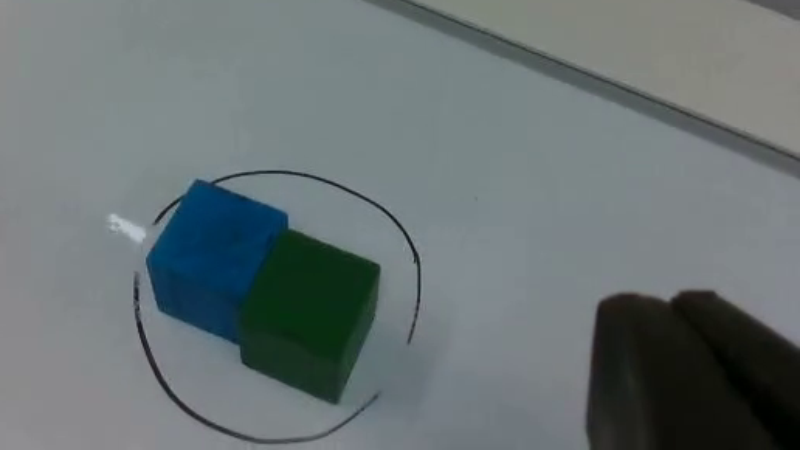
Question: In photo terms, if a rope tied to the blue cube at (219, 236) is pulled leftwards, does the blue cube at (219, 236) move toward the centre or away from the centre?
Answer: Away from the centre.

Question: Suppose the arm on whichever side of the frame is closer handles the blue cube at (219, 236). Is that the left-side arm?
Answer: Yes.

